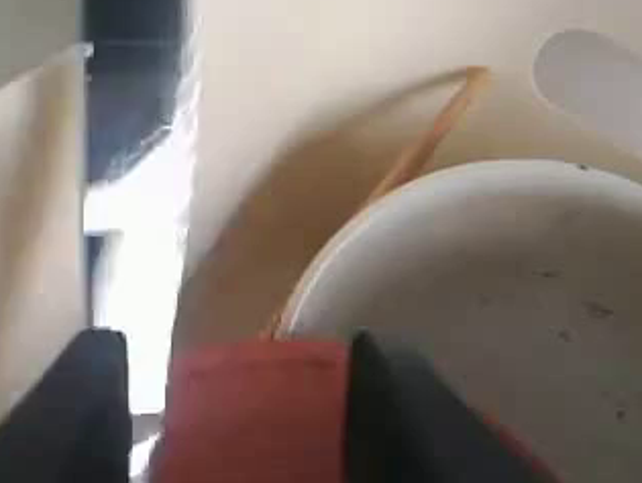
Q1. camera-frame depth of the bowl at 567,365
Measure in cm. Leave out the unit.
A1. 28.9

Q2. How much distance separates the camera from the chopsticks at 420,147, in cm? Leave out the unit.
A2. 29.8

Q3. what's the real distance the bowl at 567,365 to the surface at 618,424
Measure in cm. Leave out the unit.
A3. 1.9

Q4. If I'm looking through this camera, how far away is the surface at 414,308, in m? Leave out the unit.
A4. 0.281

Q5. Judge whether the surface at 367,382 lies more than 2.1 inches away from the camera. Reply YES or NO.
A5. YES.

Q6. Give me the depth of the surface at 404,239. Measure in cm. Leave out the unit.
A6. 26.1

